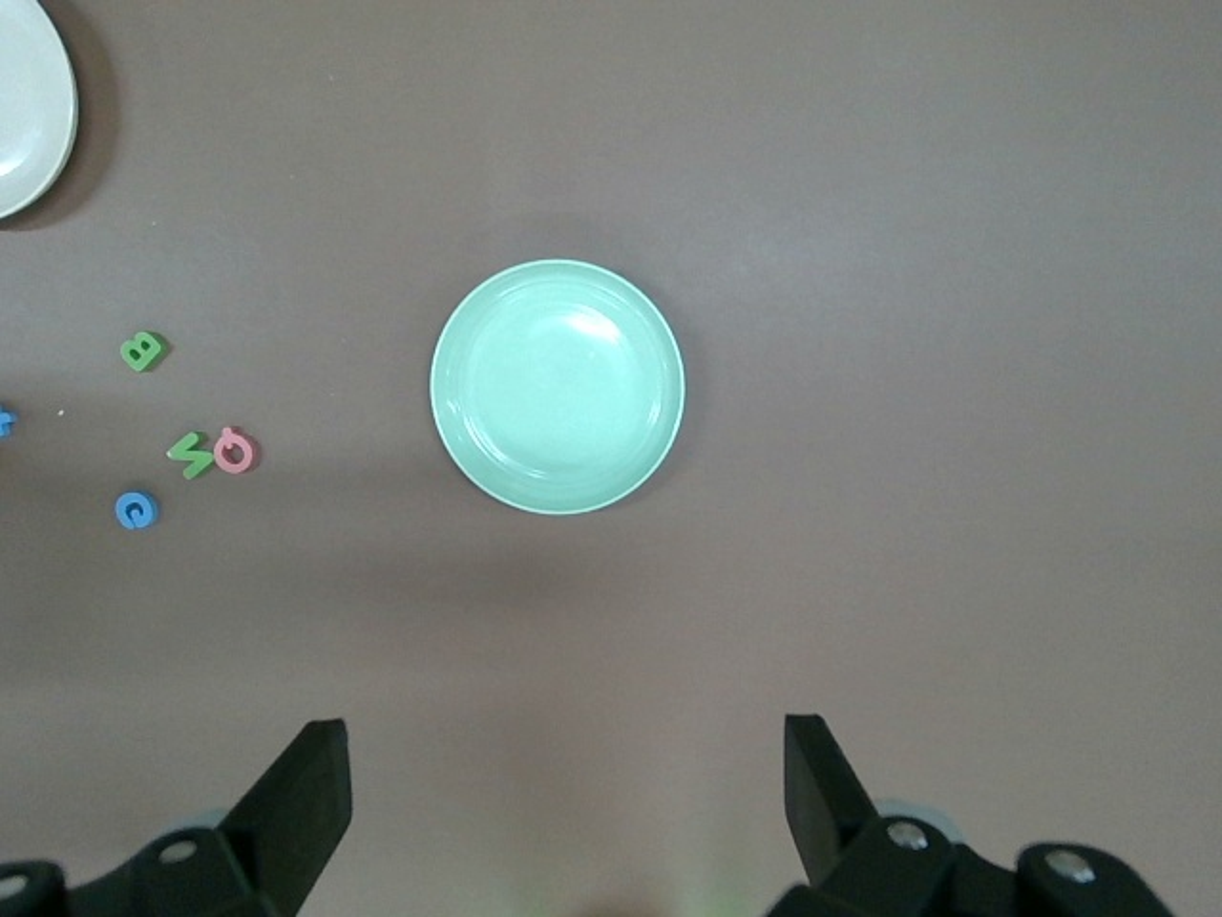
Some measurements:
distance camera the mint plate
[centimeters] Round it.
The mint plate sits about 60 centimeters away.

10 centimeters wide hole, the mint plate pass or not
No

